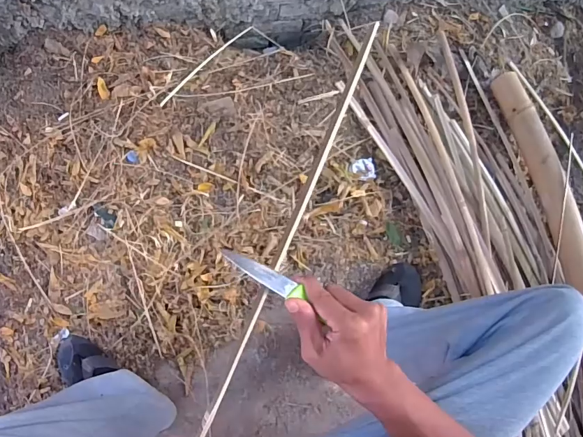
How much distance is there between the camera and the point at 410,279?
85.3 cm

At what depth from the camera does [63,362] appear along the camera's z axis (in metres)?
0.731

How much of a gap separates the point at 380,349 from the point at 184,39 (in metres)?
0.824

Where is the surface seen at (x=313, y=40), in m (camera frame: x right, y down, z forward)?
(0.070, -0.458, 1.056)

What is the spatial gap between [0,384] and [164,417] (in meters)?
0.377

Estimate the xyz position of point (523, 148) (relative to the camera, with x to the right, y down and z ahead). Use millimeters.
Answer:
(569, -151, 923)

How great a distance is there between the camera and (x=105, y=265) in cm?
79.9

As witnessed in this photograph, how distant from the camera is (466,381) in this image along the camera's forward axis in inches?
18.22

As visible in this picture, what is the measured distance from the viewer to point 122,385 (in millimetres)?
657

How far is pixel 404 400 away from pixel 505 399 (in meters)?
0.151

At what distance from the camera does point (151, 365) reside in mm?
776

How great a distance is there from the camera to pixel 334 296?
41.7 centimetres

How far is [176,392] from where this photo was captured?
76.8 centimetres

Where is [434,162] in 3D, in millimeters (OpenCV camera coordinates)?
(312, -113, 889)

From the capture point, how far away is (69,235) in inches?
31.24
